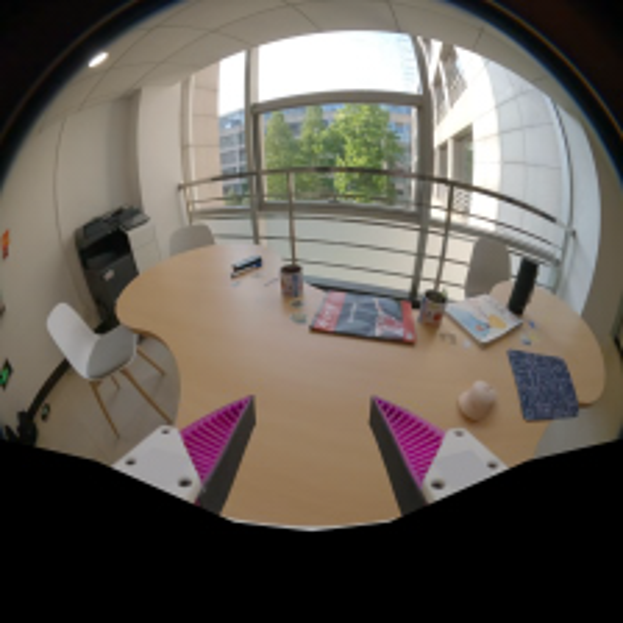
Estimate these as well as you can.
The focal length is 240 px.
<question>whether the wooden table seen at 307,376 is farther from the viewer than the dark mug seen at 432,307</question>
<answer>No</answer>
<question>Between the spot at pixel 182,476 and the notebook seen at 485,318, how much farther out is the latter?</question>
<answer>22.7 in</answer>
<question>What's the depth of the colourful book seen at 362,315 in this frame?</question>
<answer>27.1 in</answer>
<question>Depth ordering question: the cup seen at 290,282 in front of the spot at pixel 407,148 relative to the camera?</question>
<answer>Yes</answer>
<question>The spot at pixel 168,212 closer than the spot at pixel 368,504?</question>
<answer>No</answer>
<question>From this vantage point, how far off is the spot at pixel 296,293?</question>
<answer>31.0 in</answer>
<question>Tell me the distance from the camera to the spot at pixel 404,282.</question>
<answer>79.9 in</answer>
